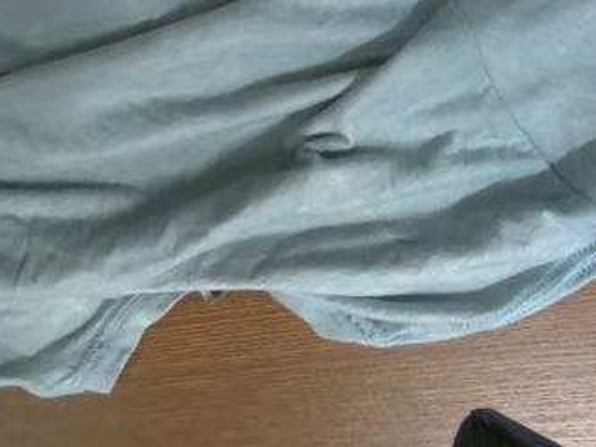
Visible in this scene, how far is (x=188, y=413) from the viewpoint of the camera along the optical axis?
299 mm

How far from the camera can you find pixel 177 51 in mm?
293

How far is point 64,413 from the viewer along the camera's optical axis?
0.972 feet

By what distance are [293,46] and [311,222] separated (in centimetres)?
8.8

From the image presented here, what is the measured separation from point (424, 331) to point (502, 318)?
0.117 feet

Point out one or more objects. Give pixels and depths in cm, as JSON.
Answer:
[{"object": "shirt", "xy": [238, 151], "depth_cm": 29.6}]

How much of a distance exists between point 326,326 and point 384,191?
0.235 feet

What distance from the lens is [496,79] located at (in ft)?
0.97

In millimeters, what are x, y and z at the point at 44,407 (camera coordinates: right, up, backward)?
(-135, -99, -296)

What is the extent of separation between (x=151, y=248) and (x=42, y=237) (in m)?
0.06

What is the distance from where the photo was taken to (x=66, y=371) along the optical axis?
0.969ft

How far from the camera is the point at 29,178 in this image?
292mm

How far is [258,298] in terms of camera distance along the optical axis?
0.30 meters

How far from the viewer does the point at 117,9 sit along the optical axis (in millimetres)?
292

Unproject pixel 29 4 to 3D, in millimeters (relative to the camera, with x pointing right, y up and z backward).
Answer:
(-140, 116, -290)
